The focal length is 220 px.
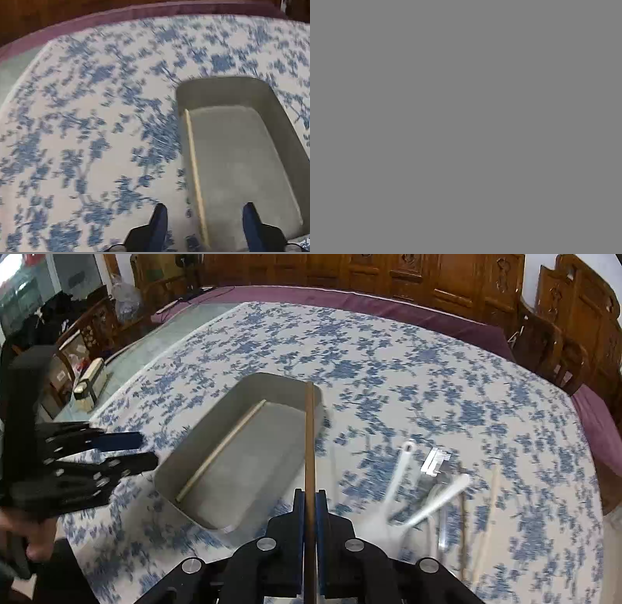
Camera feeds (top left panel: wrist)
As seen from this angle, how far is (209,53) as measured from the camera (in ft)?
1.37

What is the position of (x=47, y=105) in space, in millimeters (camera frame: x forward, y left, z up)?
(378, 207, 43)

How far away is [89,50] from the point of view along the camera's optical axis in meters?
0.50

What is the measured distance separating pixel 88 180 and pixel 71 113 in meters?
0.14

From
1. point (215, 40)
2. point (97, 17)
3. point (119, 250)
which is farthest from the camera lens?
point (97, 17)

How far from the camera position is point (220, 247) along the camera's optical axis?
0.584 feet

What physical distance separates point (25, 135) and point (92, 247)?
9.30 inches

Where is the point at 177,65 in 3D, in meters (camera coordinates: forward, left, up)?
(0.396, -0.039, 0.113)

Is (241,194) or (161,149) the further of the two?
(161,149)

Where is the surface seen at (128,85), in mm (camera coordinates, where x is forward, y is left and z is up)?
(373, 47, 70)

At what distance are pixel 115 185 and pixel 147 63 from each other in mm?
255

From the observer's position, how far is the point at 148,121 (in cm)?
30.6

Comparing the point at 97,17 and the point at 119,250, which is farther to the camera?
the point at 97,17

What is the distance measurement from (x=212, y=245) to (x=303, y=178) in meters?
0.12

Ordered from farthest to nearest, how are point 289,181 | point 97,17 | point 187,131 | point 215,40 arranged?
point 97,17, point 215,40, point 187,131, point 289,181

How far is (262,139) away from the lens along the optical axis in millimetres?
255

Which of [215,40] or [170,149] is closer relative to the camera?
[170,149]

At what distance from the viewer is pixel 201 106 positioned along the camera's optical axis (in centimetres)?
30.0

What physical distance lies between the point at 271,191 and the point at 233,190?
44mm

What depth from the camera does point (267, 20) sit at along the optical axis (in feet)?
1.80

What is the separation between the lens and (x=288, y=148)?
8.42 inches

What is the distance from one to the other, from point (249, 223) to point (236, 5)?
1.18 meters

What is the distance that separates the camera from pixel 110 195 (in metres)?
0.24
